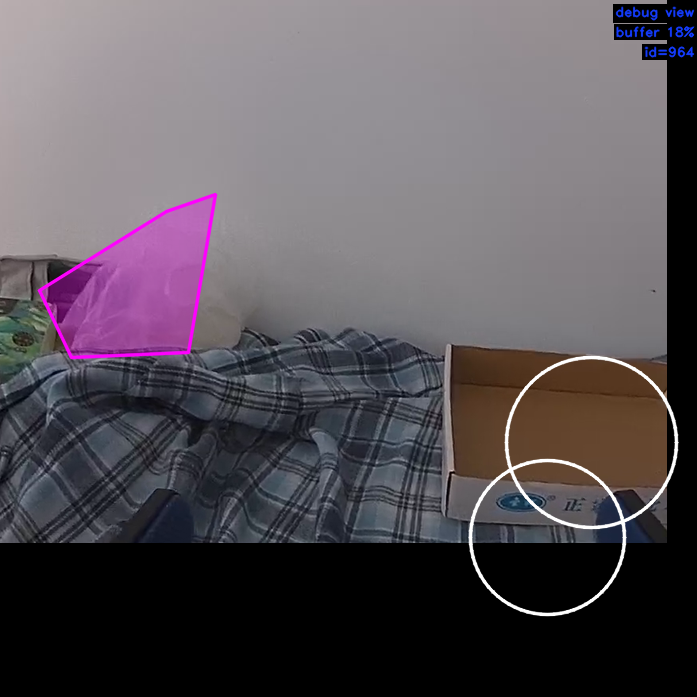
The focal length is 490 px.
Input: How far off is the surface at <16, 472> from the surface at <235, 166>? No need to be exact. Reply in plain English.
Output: The real-world distance between the surface at <235, 166> and the surface at <16, 472> is approximately 0.36 meters.
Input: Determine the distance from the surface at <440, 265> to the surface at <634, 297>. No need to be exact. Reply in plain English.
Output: A straight line from the surface at <440, 265> to the surface at <634, 297> would be 0.23 meters long.
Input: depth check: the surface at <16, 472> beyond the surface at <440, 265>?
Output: no
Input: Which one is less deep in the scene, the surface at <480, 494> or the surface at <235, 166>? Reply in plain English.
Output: Comparing the surface at <480, 494> with the surface at <235, 166>, the nearer to the camera is the surface at <480, 494>.
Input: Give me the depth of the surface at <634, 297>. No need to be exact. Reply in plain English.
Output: The range from the camera to the surface at <634, 297> is 0.47 meters.
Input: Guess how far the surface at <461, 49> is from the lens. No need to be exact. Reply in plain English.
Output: From where the picture was taken, the surface at <461, 49> is about 0.46 meters away.
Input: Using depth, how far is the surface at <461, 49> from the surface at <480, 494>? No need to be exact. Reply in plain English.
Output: The segment joining the surface at <461, 49> and the surface at <480, 494> has a length of 0.42 meters.
